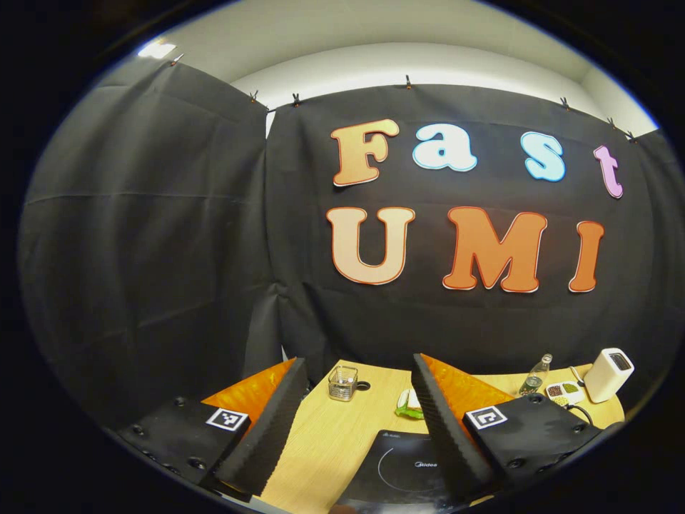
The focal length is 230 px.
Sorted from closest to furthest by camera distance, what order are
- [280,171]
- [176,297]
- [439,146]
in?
[176,297] → [439,146] → [280,171]

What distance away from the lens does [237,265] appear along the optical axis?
769mm

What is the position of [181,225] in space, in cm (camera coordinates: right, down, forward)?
(-47.8, -10.6, 55.0)

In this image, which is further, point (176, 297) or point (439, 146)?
point (439, 146)

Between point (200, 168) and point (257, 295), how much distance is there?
22.87 inches

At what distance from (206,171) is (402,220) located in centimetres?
71.2

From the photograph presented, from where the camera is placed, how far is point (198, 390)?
0.52 metres

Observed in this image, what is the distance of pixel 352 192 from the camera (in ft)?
2.83

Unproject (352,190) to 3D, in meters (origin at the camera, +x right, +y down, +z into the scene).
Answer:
(0.036, -0.295, 0.863)

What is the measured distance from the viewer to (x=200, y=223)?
620 millimetres

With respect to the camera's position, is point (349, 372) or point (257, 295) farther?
point (257, 295)

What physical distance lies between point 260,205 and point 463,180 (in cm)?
79.2

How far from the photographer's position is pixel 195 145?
0.55m

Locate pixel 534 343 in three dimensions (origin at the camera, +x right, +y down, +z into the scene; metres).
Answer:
(0.706, 0.365, 0.563)

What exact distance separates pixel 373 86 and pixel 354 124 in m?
0.26

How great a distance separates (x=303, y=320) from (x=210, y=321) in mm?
447

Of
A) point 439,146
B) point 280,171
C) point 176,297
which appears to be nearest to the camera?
point 176,297

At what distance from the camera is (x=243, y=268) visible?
0.80 m

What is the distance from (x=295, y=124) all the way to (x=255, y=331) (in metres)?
1.05

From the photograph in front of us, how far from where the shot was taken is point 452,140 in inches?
26.18

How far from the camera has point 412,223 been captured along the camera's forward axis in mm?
768

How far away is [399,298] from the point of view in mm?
814

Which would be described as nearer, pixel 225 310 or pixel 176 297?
pixel 176 297
